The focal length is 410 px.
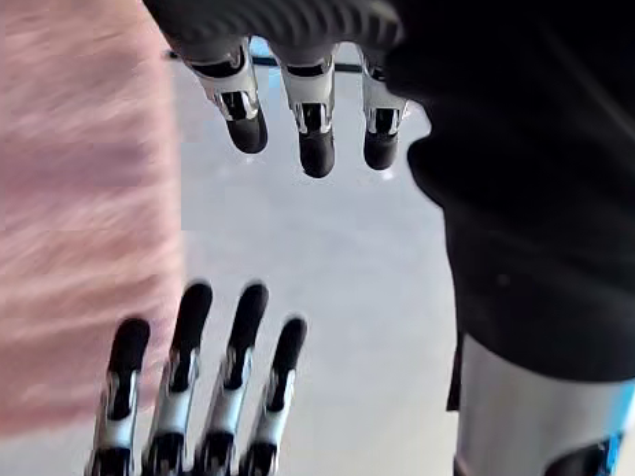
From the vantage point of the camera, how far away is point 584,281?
0.209 ft

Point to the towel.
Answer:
(28, 195)

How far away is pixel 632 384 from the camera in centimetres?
7.4

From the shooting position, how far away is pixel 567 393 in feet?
0.257

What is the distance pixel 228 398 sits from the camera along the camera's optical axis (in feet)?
0.644

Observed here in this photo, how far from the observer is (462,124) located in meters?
0.059

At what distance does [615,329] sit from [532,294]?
0.050 ft

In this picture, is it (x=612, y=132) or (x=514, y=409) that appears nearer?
(x=612, y=132)

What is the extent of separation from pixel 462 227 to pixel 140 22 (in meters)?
0.153

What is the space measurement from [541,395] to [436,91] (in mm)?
66

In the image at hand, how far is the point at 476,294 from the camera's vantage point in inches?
3.10

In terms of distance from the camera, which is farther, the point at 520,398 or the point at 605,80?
the point at 520,398

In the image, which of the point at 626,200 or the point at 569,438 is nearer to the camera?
the point at 626,200

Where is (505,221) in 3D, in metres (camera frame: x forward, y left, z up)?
(0.062, -0.029, 0.002)

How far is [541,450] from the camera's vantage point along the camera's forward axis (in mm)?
89

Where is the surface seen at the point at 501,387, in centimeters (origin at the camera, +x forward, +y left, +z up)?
(8.6, -4.0, -3.2)

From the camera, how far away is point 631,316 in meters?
0.065
